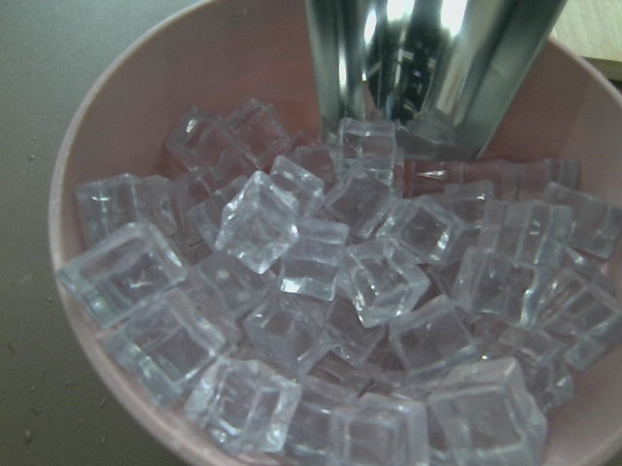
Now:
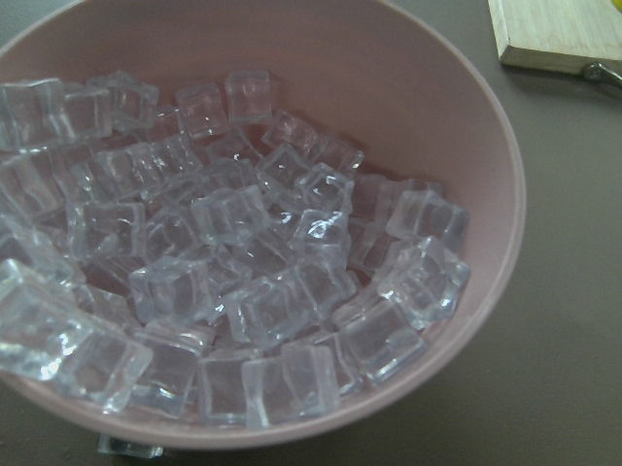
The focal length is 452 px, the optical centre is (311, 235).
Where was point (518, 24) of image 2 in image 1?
[568, 30]
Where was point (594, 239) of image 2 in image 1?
out of view
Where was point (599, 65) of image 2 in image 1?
out of view
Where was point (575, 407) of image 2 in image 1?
out of view
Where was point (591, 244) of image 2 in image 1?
out of view
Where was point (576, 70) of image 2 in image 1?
out of view
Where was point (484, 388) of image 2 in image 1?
hidden
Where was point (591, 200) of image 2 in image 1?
out of view
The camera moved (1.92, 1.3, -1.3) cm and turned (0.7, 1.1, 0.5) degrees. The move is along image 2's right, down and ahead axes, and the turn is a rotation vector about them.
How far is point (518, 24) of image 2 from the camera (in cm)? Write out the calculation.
Same point in image 1: (568, 30)
Lens distortion: small
Corrected for the turn = (568, 30) rotated by (-0.7, -1.1, -0.5) degrees = (554, 37)
Parallax in x = 554 − 518 = 36 px
Pixels from centre = 554 − 311 = 243 px
Depth = (focal length × move right − pixels from centre × move ahead) ÷ parallax = (452 × 1.92 − 243 × (-1.3)) ÷ 36 = (867.84 − (-315.9)) ÷ 36 = 1183.74 ÷ 36 = 32.9 cm
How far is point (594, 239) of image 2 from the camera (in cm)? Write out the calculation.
Same point in image 1: out of view, so can't triangulate
Depth by eye ≈ 26.9 cm
